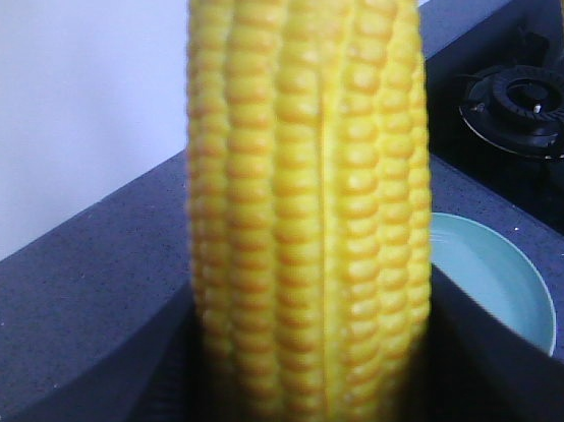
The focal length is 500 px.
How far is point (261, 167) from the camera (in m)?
0.085
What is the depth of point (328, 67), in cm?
8.4
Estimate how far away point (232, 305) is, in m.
0.090
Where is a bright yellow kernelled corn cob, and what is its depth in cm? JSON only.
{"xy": [313, 206], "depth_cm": 8.5}
